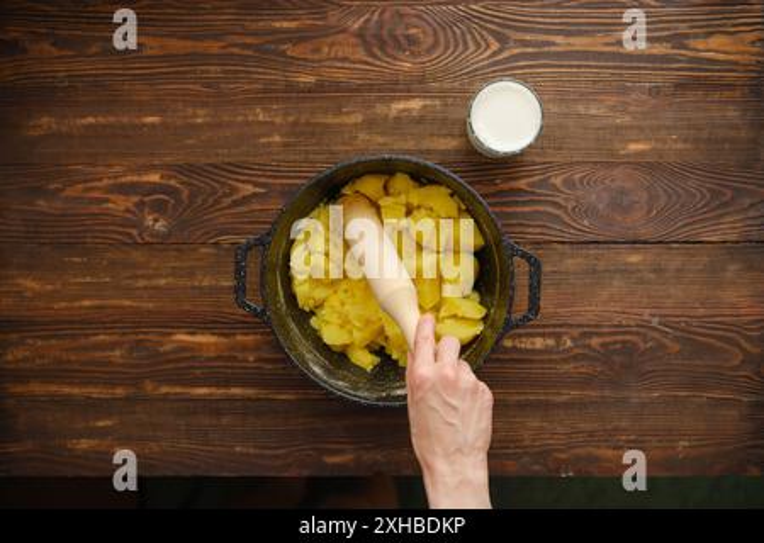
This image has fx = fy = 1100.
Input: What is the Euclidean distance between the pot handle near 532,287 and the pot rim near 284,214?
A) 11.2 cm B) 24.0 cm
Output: B) 24.0 cm
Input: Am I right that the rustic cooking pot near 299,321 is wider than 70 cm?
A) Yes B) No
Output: B) No
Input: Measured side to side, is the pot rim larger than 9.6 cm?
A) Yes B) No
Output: A) Yes
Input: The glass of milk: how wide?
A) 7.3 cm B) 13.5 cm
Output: A) 7.3 cm
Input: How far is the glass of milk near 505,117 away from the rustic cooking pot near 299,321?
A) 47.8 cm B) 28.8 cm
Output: B) 28.8 cm
